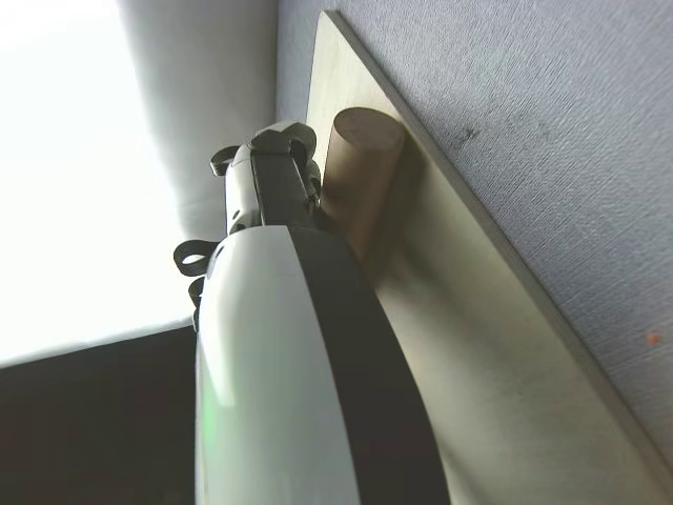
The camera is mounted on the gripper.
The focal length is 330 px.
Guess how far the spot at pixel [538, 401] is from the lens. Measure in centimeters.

approximately 9.6 centimeters

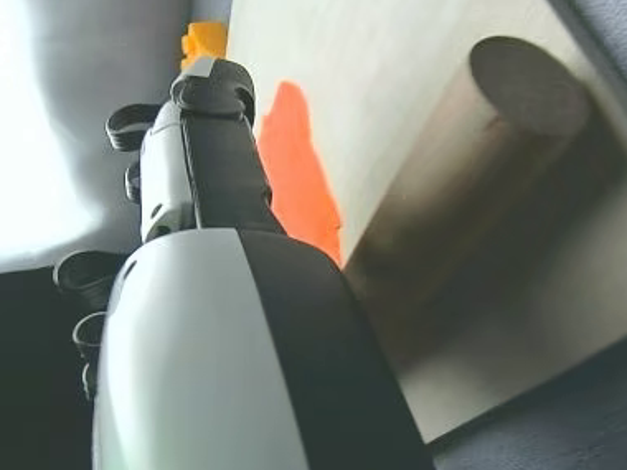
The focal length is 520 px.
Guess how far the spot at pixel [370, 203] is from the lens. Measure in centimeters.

approximately 18.4 centimeters

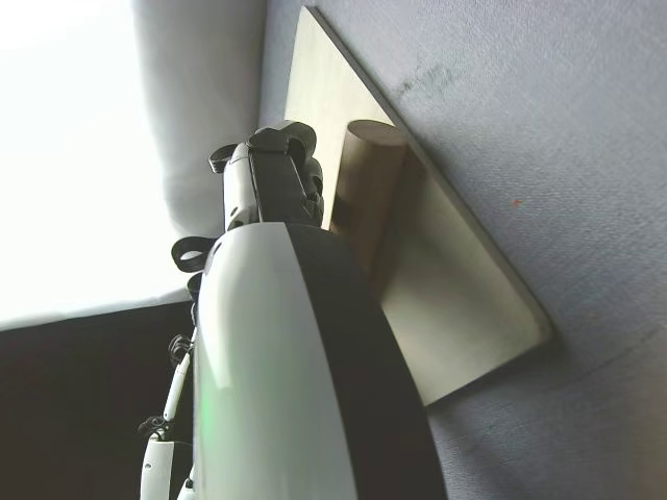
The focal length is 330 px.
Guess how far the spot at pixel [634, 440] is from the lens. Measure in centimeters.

approximately 9.0 centimeters

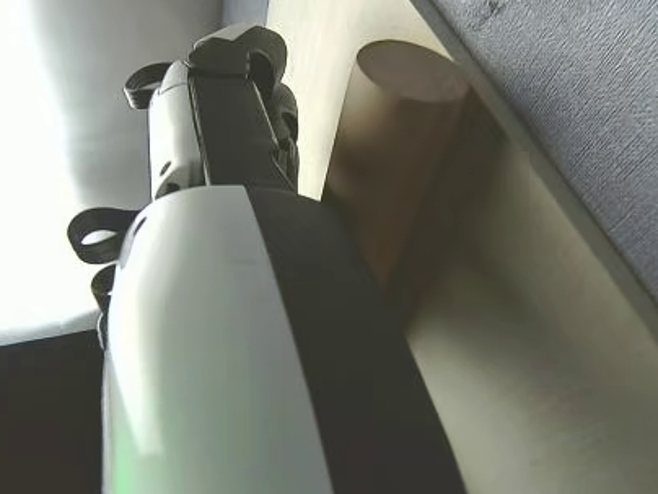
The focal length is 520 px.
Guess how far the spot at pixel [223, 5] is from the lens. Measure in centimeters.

approximately 29.7 centimeters

